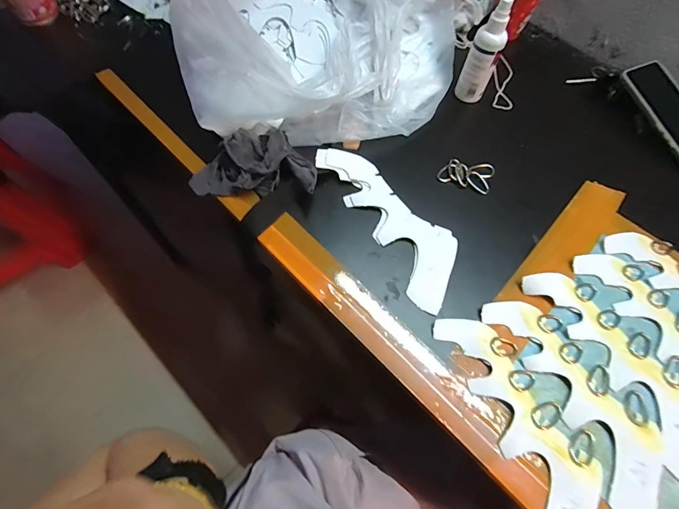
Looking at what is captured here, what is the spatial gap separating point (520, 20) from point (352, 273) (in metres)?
0.486

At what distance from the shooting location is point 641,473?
32.5cm

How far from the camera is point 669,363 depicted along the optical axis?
37.3 cm

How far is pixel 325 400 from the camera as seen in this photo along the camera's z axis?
93.5cm

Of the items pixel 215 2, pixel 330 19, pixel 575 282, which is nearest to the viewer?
pixel 215 2

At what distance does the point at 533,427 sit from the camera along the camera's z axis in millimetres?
338

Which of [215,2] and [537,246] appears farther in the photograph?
[537,246]

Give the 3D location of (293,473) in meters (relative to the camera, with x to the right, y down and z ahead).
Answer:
(-0.054, 0.259, 0.437)

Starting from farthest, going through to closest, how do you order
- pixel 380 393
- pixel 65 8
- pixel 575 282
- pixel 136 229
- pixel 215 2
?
pixel 136 229, pixel 380 393, pixel 65 8, pixel 575 282, pixel 215 2

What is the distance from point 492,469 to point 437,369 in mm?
93

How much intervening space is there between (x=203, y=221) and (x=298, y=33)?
2.420 feet

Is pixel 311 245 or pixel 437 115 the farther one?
pixel 437 115

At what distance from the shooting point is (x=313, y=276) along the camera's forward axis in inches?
15.85

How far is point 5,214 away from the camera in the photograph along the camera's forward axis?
1051 mm

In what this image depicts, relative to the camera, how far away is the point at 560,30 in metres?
0.605

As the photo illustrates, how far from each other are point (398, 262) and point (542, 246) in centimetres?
17.2

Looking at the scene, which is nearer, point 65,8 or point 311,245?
point 311,245

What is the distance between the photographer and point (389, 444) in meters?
0.830

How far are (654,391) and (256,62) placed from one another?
1.695ft

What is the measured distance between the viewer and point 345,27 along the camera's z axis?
0.473 m

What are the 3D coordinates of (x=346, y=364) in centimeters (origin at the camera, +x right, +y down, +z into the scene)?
(1.7, 28.2, 94.6)

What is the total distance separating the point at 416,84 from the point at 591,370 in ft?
1.342

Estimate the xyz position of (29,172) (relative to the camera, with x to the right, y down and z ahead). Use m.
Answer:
(-0.858, -0.226, 1.022)
